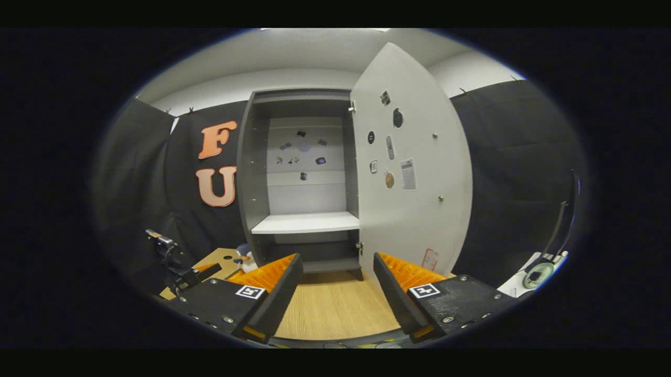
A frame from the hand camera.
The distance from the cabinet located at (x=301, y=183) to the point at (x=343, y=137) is 366 mm.
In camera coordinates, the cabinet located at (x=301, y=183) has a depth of 884 mm.
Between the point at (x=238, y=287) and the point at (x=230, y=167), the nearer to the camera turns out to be the point at (x=238, y=287).
